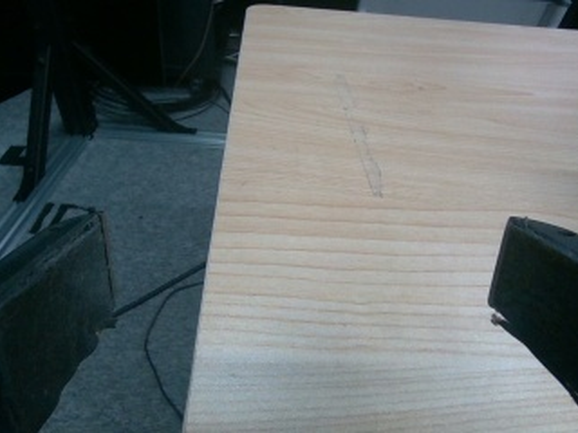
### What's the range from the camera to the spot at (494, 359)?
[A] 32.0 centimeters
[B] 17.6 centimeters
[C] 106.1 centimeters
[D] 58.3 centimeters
B

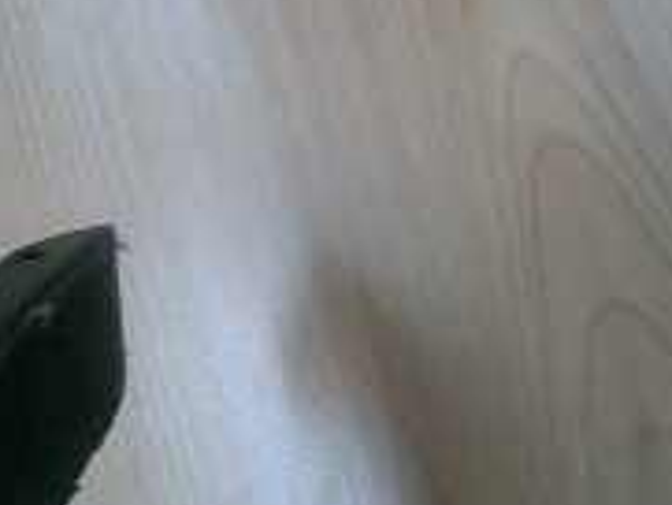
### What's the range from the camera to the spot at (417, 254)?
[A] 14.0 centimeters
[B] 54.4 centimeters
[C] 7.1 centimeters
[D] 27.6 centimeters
A

